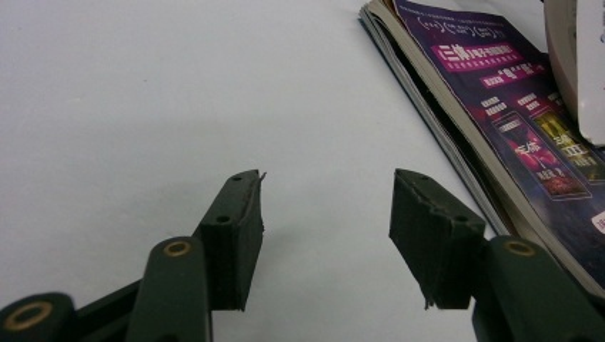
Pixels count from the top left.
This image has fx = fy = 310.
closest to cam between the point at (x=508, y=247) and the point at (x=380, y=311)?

the point at (x=508, y=247)

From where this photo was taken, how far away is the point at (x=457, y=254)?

0.070 m

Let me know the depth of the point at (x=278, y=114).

0.173 m

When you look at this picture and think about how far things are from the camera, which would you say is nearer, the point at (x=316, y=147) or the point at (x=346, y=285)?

the point at (x=346, y=285)

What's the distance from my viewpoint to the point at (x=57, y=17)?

0.159 m

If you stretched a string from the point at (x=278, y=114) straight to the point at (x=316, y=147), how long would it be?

0.028 m

